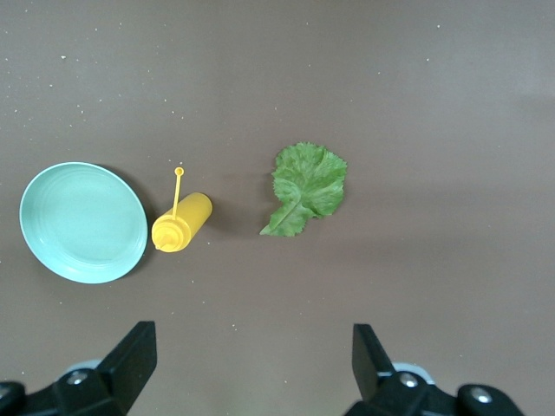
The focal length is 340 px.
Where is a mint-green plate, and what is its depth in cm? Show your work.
Pixel: (81, 217)
Edges: (20, 222), (146, 222)
Apparent size = 146 - 20 = 126 px
Actual size: about 19.6 cm
Depth = focal length * actual size / apparent size = 340 * 19.6 / 126 = 52.9 cm
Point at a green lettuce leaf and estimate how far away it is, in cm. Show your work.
Pixel: (309, 175)
Edges: (298, 233), (316, 144)
Apparent size = sqrt((316 - 298)^2 + (233 - 144)^2) = 91 px
Actual size: about 14.3 cm
Depth = focal length * actual size / apparent size = 340 * 14.3 / 91 = 53.4 cm
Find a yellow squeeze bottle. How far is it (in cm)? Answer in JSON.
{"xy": [174, 230], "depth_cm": 39.3}
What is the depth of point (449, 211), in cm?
54.4
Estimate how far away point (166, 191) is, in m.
0.535
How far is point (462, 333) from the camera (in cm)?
59.9
